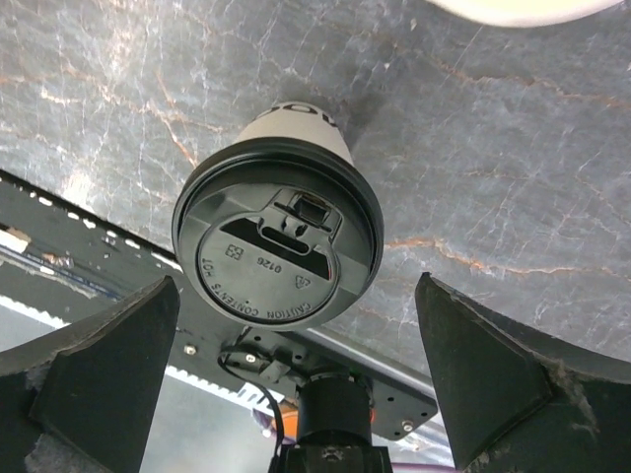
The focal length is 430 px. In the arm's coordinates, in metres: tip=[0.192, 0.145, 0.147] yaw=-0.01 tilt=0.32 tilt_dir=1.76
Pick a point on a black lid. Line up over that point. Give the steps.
Black lid: at (277, 222)
Where the gripper would land: (300, 247)
Error right in the picture ≈ -0.009 m
Error up in the picture ≈ 0.011 m
Picture right, in the arm's axes = (cos(yaw), sin(yaw)) = (cos(-0.01), sin(-0.01)) = (1.000, -0.010)
Picture up, in the arm's axes = (-sin(yaw), cos(yaw)) = (0.010, 1.000)
Move = error right * picture right + error up * picture up = -0.009 * (1.000, -0.010) + 0.011 * (0.010, 1.000) = (-0.009, 0.011) m
New position = tip + move = (0.192, 0.145) + (-0.009, 0.011) = (0.183, 0.156) m
Distance to move = sqrt((-0.009)^2 + 0.011^2) = 0.014 m
Lined up already (within 0.02 m)? 0.014 < 0.02, so yes
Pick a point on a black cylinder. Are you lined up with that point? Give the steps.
Black cylinder: at (332, 399)
Where the gripper would land: (300, 247)
Error right in the picture ≈ 0.021 m
Error up in the picture ≈ -0.205 m
Picture right, in the arm's axes = (cos(yaw), sin(yaw)) = (cos(-0.01), sin(-0.01)) = (1.000, -0.010)
Picture up, in the arm's axes = (-sin(yaw), cos(yaw)) = (0.010, 1.000)
Move = error right * picture right + error up * picture up = 0.021 * (1.000, -0.010) + (-0.205) * (0.010, 1.000) = (0.019, -0.205) m
New position = tip + move = (0.192, 0.145) + (0.019, -0.205) = (0.211, -0.060) m
Distance to move = sqrt(0.019^2 + (-0.205)^2) = 0.206 m
Lined up (within 0.02 m)? 0.206 >= 0.02, so no
